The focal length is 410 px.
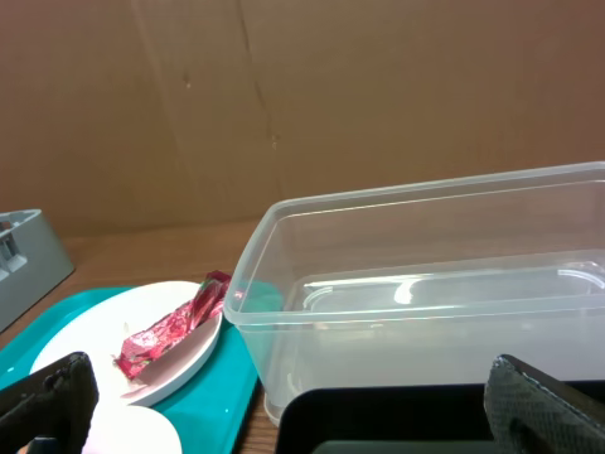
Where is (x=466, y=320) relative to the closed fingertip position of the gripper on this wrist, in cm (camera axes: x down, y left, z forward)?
(1.8, -9.6, 13.8)

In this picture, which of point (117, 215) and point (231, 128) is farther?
point (117, 215)

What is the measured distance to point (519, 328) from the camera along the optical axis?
0.777 feet

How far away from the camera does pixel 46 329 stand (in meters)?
0.473

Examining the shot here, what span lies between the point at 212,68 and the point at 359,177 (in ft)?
0.860

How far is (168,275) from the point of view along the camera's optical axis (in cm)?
55.3

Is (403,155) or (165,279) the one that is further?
(403,155)

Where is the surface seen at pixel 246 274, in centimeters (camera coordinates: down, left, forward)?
(3.7, 4.4, 31.7)

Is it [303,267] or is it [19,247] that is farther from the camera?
[19,247]

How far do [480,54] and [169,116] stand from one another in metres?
0.438

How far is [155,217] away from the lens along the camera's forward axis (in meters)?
0.702

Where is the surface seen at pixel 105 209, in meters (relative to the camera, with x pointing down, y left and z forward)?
(-0.030, 0.350, 0.712)

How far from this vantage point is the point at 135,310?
464mm

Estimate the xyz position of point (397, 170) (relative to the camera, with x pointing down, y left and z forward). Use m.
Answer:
(-0.082, -0.138, 0.599)

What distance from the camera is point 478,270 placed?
0.423 metres

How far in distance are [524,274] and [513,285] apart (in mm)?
23

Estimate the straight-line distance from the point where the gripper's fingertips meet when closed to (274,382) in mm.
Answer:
217

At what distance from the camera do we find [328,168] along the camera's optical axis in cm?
61.4

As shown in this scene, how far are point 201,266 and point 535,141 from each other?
1.576ft

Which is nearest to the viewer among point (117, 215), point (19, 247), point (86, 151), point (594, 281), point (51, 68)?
point (594, 281)

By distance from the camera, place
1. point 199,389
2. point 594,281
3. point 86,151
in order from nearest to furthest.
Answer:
point 199,389 < point 594,281 < point 86,151

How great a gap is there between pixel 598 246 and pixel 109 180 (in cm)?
68.0

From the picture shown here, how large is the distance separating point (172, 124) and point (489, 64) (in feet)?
1.468

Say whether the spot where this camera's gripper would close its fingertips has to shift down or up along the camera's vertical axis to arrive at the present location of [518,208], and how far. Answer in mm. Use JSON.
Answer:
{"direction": "up", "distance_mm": 52}

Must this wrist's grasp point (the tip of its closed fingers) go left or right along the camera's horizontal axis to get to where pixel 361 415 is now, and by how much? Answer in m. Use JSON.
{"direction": "right", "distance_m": 0.042}

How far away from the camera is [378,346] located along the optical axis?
0.255 m

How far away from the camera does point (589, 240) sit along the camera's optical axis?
1.286ft
